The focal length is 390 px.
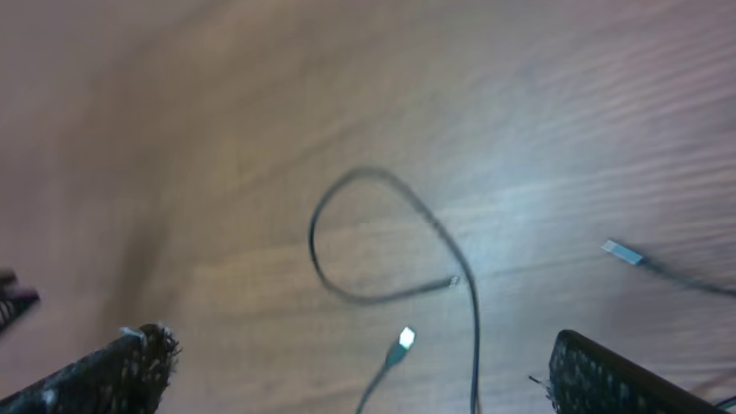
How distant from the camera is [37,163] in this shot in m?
0.766

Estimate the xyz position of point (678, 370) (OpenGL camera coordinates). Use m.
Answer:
(0.244, -0.129, -0.300)

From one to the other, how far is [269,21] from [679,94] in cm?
46.6

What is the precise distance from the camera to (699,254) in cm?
30.0

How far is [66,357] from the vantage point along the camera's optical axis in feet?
2.201

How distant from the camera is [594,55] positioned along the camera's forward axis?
13.45 inches

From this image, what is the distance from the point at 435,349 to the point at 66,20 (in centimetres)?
70.8

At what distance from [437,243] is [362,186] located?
0.107 m

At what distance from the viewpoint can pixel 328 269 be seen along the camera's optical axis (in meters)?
0.447

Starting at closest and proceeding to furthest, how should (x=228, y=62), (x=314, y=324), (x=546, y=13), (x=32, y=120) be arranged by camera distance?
(x=546, y=13), (x=314, y=324), (x=228, y=62), (x=32, y=120)

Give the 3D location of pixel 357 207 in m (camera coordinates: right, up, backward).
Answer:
(-0.012, 0.000, -0.436)

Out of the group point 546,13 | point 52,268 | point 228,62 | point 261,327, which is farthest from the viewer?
point 52,268

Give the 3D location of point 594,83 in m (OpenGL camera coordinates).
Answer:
(0.201, 0.110, -0.340)

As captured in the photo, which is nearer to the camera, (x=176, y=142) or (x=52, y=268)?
(x=176, y=142)

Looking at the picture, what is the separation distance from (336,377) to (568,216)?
0.976 feet

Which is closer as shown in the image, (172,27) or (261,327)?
(261,327)

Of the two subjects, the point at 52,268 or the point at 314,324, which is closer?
the point at 314,324

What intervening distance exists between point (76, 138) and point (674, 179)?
2.940 ft

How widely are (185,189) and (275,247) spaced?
0.190 m

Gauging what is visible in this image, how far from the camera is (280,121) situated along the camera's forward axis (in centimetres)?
49.4

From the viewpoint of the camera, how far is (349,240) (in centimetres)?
43.8

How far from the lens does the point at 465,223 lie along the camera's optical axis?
0.382 metres

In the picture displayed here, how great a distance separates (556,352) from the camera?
0.094m
